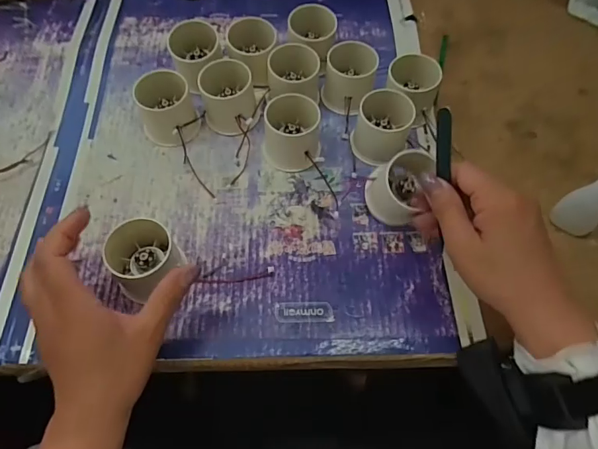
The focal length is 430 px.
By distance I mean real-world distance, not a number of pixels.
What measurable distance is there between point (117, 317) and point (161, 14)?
39.1 cm

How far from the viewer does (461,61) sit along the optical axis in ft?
1.59

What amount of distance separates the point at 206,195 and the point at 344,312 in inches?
6.59

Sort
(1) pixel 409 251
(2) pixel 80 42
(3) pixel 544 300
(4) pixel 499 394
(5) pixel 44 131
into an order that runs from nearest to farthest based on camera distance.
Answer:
(3) pixel 544 300 < (4) pixel 499 394 < (1) pixel 409 251 < (5) pixel 44 131 < (2) pixel 80 42

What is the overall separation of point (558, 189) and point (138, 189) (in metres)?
0.40

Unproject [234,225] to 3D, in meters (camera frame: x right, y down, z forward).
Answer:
(-0.058, 0.001, 0.390)

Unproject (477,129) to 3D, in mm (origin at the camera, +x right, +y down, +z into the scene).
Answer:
(186, -99, 449)

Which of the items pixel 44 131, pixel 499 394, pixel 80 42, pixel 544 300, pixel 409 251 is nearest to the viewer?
pixel 544 300

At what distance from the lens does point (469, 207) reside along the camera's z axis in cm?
29.9

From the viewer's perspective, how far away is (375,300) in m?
0.36

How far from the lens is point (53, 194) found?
1.314ft

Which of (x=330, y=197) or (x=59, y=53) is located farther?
(x=59, y=53)

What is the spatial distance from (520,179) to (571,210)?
0.203 ft

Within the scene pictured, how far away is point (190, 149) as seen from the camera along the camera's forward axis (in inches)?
16.95

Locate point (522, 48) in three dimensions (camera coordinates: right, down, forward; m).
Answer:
(0.260, -0.205, 0.501)

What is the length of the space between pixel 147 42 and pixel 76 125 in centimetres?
12.9

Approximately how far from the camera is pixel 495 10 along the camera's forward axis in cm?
51.8

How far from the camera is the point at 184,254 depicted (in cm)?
37.5

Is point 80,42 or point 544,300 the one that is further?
point 80,42

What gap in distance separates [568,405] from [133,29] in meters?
0.54

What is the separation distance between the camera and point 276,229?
0.39 m

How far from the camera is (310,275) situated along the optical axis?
0.37 metres

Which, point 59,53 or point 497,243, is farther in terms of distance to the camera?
point 59,53
